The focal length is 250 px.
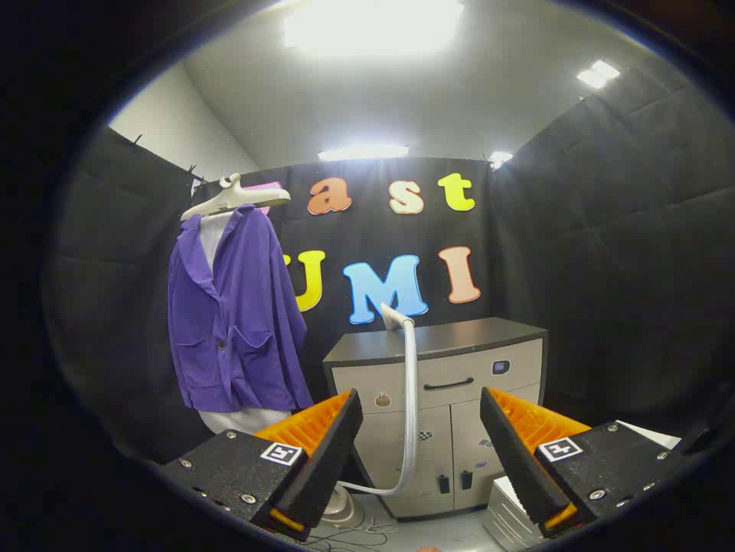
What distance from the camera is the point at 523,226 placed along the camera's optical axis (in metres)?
0.944

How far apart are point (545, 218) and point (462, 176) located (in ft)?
1.953

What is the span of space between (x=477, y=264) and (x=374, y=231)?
525 millimetres

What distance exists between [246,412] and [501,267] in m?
1.161

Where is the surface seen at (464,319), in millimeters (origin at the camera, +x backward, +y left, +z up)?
(-1060, -434, -226)

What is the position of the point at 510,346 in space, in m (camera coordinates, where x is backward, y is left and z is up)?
(-0.471, -0.311, -0.182)

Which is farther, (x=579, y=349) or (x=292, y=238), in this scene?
(x=292, y=238)

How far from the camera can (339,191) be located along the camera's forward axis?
122.7 cm

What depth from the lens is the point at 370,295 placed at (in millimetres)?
1098

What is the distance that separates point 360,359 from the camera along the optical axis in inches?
19.24

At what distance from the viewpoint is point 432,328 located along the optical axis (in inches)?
29.20

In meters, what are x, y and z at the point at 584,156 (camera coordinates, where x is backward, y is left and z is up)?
(-0.532, -0.723, 0.514)

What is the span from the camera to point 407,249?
1.143m

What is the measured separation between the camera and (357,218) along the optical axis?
118.9cm

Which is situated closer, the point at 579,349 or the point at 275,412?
the point at 275,412

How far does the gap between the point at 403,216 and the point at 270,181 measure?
0.760 metres

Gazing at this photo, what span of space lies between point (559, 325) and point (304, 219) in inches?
48.84

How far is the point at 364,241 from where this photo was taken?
1.158 metres

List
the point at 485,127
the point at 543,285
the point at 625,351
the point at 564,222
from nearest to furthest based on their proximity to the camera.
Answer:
the point at 625,351 < the point at 564,222 < the point at 543,285 < the point at 485,127

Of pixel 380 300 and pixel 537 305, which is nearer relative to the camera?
pixel 537 305

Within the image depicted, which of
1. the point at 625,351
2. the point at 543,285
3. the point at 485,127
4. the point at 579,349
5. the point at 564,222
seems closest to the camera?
the point at 625,351

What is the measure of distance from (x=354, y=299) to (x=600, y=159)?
3.839 feet

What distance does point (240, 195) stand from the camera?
62.6 cm
